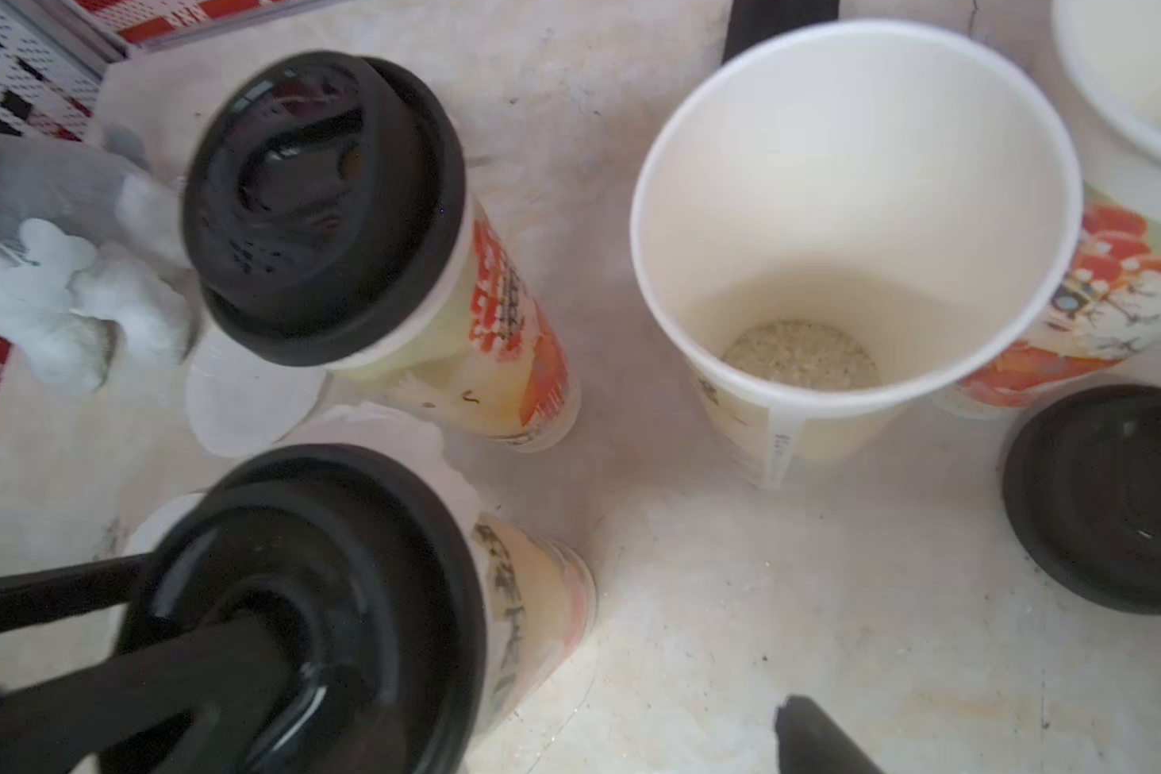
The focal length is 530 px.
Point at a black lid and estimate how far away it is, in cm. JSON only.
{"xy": [1145, 506], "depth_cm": 21.4}
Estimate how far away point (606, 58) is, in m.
0.368
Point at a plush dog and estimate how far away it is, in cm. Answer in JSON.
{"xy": [34, 229], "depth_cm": 33.1}
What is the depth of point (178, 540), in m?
0.120
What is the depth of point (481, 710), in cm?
11.8
